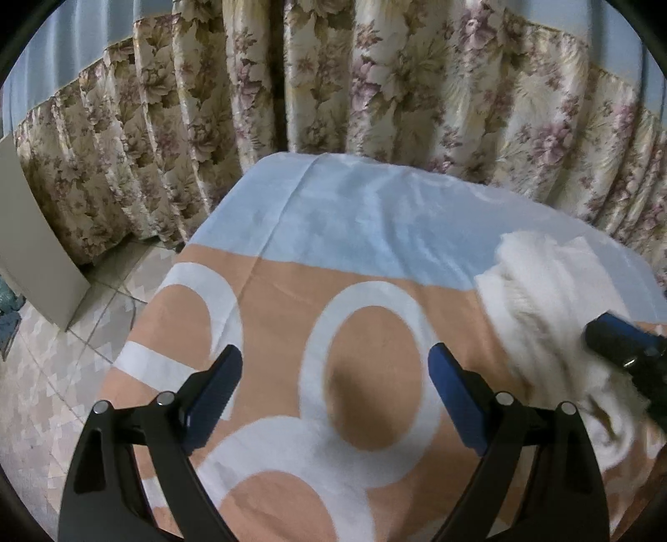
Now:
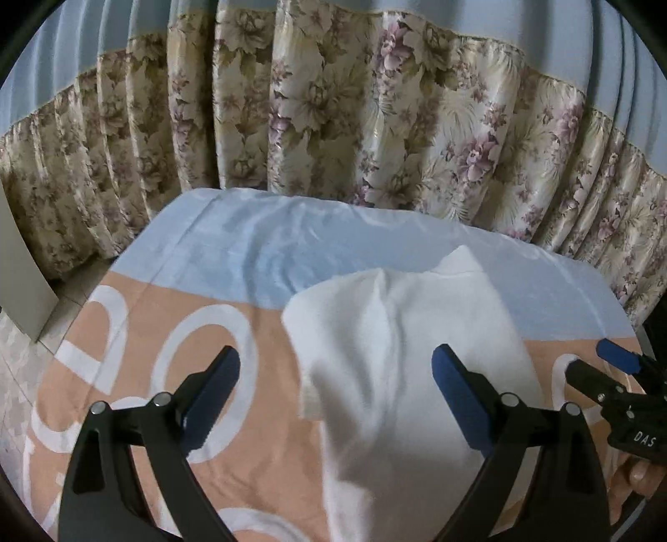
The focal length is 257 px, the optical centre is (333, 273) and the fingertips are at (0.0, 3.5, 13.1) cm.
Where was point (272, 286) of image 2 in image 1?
[424, 260]
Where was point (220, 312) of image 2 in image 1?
[376, 290]
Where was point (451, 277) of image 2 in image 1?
[579, 253]
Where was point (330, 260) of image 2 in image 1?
[463, 234]
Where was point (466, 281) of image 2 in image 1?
[588, 258]
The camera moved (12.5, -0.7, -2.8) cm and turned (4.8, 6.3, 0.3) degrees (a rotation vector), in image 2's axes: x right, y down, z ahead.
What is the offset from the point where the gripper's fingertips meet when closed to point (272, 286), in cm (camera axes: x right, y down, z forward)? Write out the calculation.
Match in image 1: (424, 260)
Lens distortion: small
With the camera's turn undone = (424, 260) rotated by (-4.8, -6.3, -0.3) degrees = (393, 281)
Disparity in x = 393 - 272 = 121 px
Pixels from centre = 393 - 333 = 60 px
Depth = (focal length × move right - pixels from centre × move ahead) / disparity = (257 × 12.5 - 60 × (-2.8)) / 121 = (3212.5 - (-168)) / 121 = 3380.5 / 121 = 27.9 cm
Right of the camera ≈ -6.8 cm
Down from the camera ≈ 1.4 cm
From the fingertips = (right, down, depth) - fingertips = (-6.8, 1.4, 27.9) - (0.0, 3.5, 13.1) = (-6.8, -2.1, 14.8) cm
Would closing now pinch that exact spot? no
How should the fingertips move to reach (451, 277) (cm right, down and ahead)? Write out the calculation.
Match in image 1: (579, 253)
Lens distortion: too large to triangulate
Depth ≈ 25.1 cm
Right of the camera ≈ 12.4 cm
Down from the camera ≈ 0.4 cm
From the fingertips = (right, down, depth) - fingertips = (12.4, 0.4, 25.1) - (0.0, 3.5, 13.1) = (12.4, -3.1, 12.0) cm
Would closing now pinch that exact spot? no
